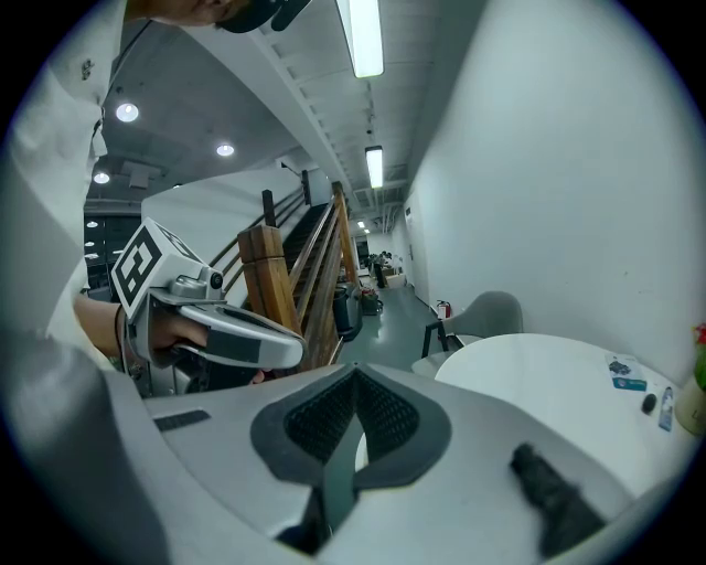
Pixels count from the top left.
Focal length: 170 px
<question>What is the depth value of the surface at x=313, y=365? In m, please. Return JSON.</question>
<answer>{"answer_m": 1.25}</answer>
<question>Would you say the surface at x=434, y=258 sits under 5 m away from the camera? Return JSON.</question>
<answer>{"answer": true}</answer>
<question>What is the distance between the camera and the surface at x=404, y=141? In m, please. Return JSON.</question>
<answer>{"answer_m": 1.91}</answer>
